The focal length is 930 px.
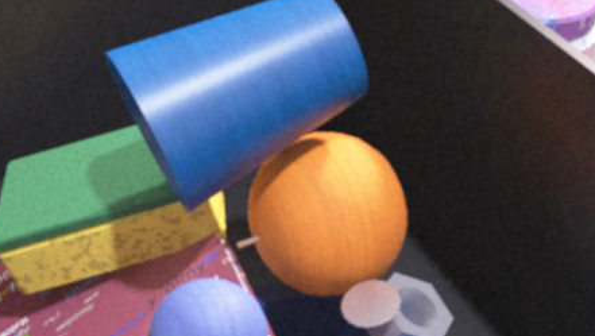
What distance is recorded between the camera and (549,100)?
1.235 ft

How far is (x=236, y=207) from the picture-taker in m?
0.537

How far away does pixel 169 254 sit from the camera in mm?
411

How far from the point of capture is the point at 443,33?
43.4cm

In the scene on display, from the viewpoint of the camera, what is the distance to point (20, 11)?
19.66 inches

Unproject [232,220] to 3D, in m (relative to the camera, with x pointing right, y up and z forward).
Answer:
(-0.037, -0.030, 0.528)

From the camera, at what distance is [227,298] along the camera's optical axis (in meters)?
0.324

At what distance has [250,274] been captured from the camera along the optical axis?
49.5 cm

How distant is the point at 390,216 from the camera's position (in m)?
0.383

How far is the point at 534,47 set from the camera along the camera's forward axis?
0.376m
